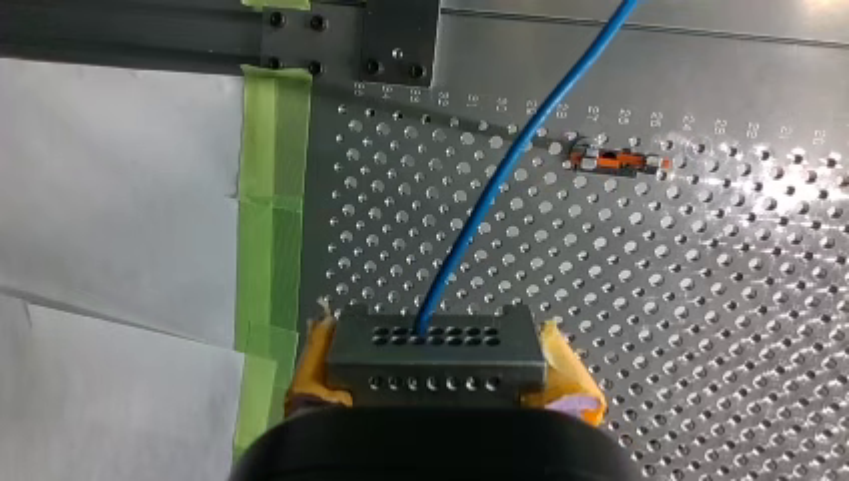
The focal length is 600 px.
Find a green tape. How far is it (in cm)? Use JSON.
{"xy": [271, 201], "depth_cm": 44.7}
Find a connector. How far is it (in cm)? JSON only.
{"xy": [619, 161], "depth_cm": 25.1}
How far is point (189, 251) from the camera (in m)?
0.47
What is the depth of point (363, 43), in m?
0.41
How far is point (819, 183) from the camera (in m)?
0.39
